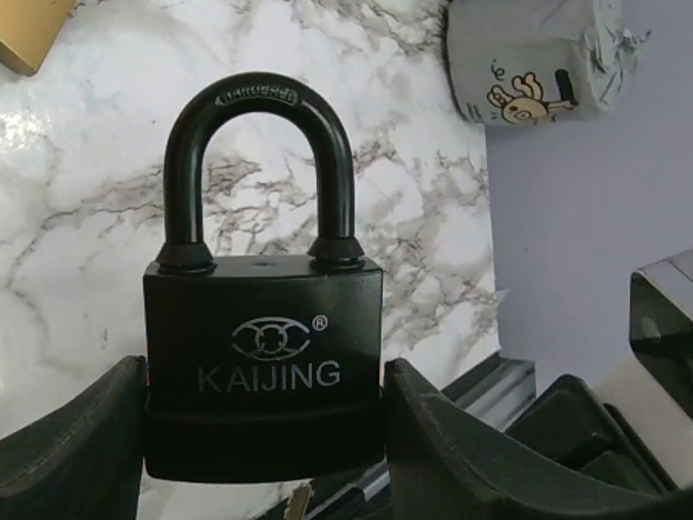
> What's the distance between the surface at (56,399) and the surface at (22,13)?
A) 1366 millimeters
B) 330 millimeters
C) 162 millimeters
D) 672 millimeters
C)
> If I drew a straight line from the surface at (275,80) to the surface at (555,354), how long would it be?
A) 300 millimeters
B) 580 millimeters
B)
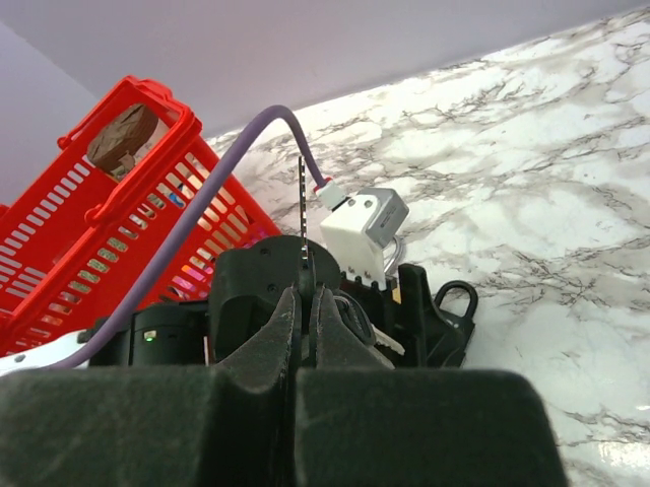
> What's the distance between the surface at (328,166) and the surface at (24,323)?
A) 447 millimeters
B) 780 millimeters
A)
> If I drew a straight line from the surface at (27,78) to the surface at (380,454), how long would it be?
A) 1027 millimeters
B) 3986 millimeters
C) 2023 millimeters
A)
